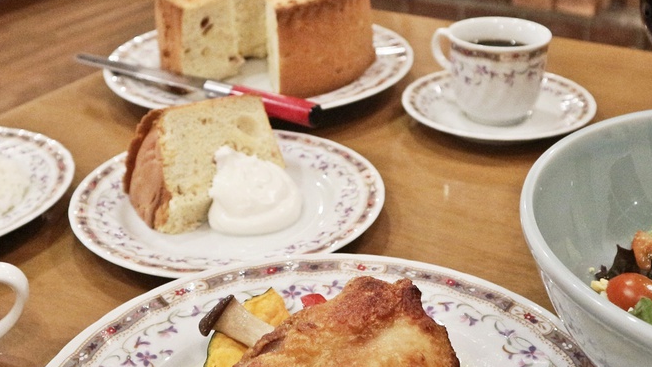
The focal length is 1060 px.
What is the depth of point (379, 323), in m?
0.44
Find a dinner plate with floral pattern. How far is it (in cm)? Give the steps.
Location: (205, 247)
Edge pixels: (74, 233), (383, 191)
Size in pixels = √((383 − 74)² + (233 − 191)²) = 312 px
Actual size ≈ 17.5 cm
Distance = focal length × actual size ÷ size in pixels = 1060 × 17.5 ÷ 312 = 59.5 cm
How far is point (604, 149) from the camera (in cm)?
51.1
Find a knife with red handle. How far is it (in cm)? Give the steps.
Location: (220, 88)
Edge pixels: (76, 56), (329, 117)
Size in pixels = √((329 − 76)² + (117 − 56)²) = 260 px
Actual size ≈ 17.2 cm
Distance = focal length × actual size ÷ size in pixels = 1060 × 17.2 ÷ 260 = 70.1 cm
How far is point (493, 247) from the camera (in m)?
0.57
